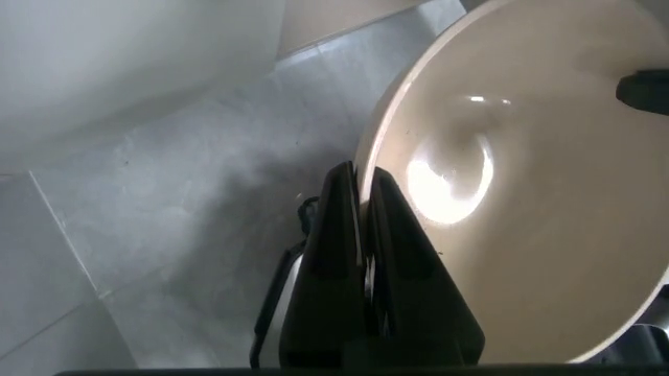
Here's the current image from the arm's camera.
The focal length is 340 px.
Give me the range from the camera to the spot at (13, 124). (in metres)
About 0.30 metres.

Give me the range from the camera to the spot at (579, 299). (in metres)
About 0.15 metres.

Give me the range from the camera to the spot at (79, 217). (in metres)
About 0.57 metres.

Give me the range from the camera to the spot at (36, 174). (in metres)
About 0.54 metres.

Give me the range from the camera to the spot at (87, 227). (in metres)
About 0.57 metres.

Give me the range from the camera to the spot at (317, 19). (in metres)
About 0.52 metres.

